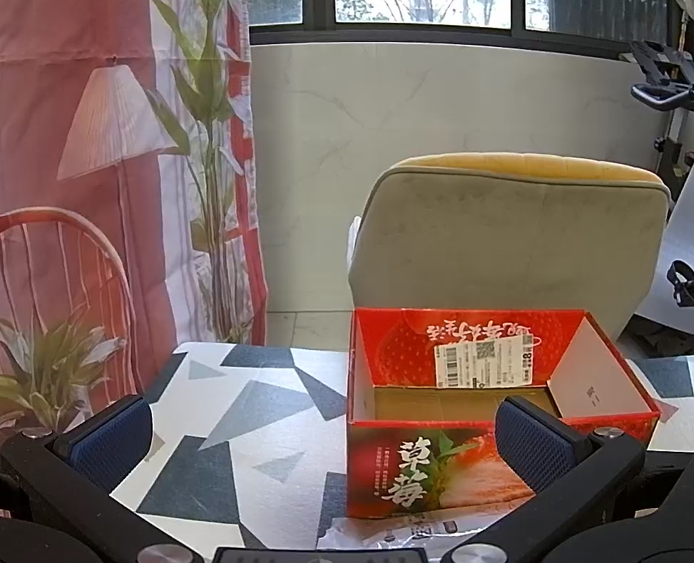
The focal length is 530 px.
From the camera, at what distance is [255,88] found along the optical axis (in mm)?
1740

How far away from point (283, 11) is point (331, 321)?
3.871 ft

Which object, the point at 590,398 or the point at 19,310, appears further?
the point at 590,398

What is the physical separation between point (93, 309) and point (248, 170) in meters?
0.56

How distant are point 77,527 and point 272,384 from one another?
0.67 meters

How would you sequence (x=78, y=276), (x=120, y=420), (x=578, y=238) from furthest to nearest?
(x=578, y=238) → (x=78, y=276) → (x=120, y=420)

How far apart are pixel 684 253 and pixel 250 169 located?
119.2 cm

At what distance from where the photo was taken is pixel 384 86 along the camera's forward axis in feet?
5.72

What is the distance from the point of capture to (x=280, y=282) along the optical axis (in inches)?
79.81

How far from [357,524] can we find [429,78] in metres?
1.58

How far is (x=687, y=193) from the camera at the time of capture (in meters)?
1.33

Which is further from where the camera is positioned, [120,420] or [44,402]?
[44,402]

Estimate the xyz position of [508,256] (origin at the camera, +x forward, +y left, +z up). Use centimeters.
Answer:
(67.1, -21.1, 3.1)

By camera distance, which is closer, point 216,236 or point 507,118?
point 216,236

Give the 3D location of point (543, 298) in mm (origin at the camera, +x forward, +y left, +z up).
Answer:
(711, -274, -25)

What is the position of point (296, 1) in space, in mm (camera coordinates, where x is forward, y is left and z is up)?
(1759, 177, 1029)

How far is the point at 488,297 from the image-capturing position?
2.358ft

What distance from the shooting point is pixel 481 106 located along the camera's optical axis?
1.77 metres

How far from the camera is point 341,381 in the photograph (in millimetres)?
736

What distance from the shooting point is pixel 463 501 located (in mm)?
487

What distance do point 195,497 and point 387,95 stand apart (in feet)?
5.06

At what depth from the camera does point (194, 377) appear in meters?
0.74

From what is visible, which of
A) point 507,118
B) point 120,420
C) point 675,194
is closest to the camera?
point 120,420
